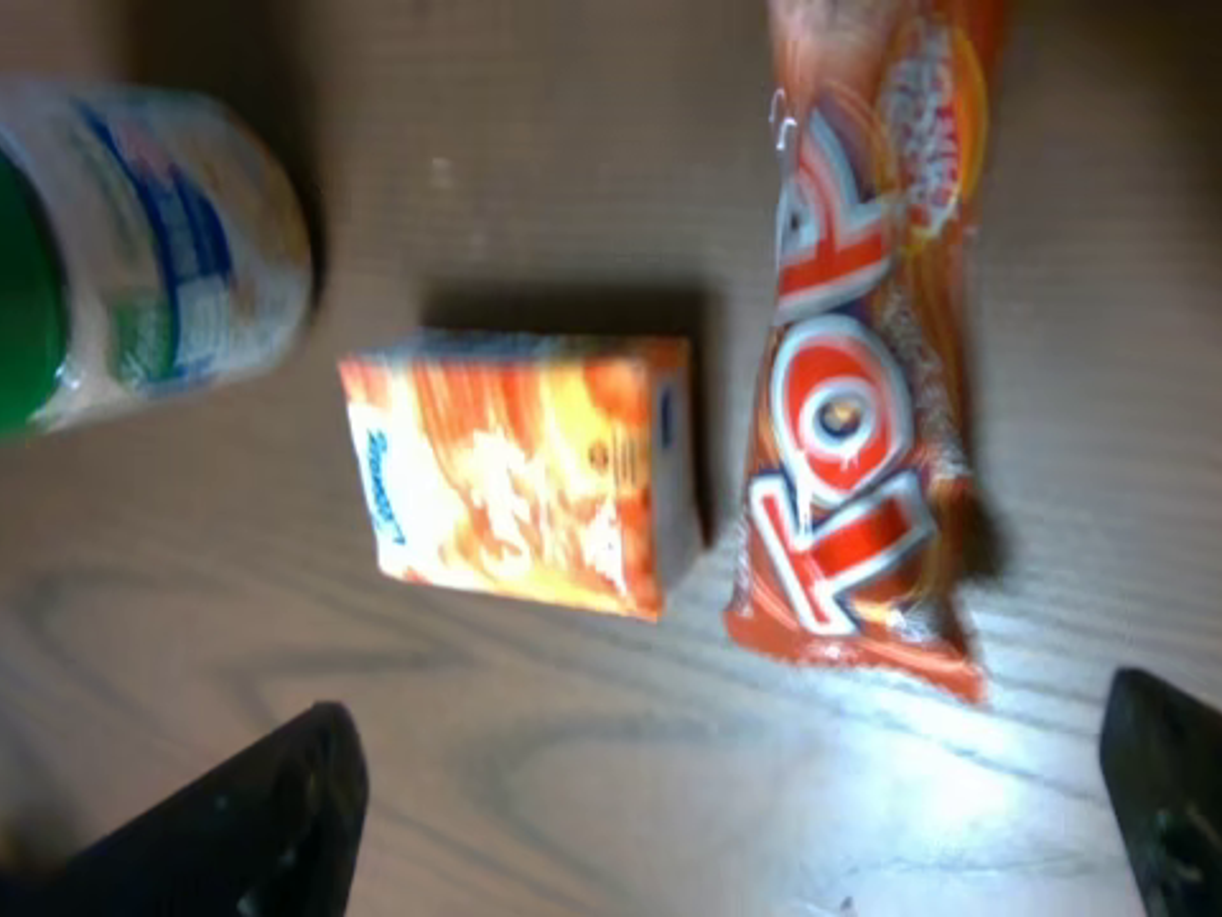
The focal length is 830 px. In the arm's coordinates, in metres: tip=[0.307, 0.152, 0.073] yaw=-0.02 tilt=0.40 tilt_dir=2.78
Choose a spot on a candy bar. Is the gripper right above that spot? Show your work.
Candy bar: at (859, 434)
Where the gripper would land: (827, 572)
Gap right in the picture ~ 0.003 m
Gap up in the picture ~ 0.025 m
Picture right, in the arm's axes = (cos(yaw), sin(yaw)) = (cos(-0.02), sin(-0.02)) = (1.000, -0.020)
Picture up, in the arm's axes = (-sin(yaw), cos(yaw)) = (0.020, 1.000)
Move = gap right * picture right + gap up * picture up = 0.003 * (1.000, -0.020) + 0.025 * (0.020, 1.000) = (0.004, 0.025) m
Target = tip + move = (0.307, 0.152) + (0.004, 0.025) = (0.311, 0.177) m
Length of the move = sqrt(0.004**2 + 0.025**2) = 0.025 m
Lined up (within 0.02 m)? 0.025 >= 0.02, so no
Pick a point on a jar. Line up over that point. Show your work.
Jar: at (57, 255)
Where the gripper would land: (827, 572)
Gap right in the picture ~ -0.139 m
Gap up in the picture ~ 0.051 m
Picture right, in the arm's axes = (cos(yaw), sin(yaw)) = (cos(-0.02), sin(-0.02)) = (1.000, -0.020)
Picture up, in the arm's axes = (-sin(yaw), cos(yaw)) = (0.020, 1.000)
Move = gap right * picture right + gap up * picture up = -0.139 * (1.000, -0.020) + 0.051 * (0.020, 1.000) = (-0.138, 0.054) m
Target = tip + move = (0.307, 0.152) + (-0.138, 0.054) = (0.169, 0.206) m
Length of the move = sqrt((-0.138)**2 + 0.054**2) = 0.148 m
Lined up to begin with (within 0.02 m)? 0.148 >= 0.02, so no
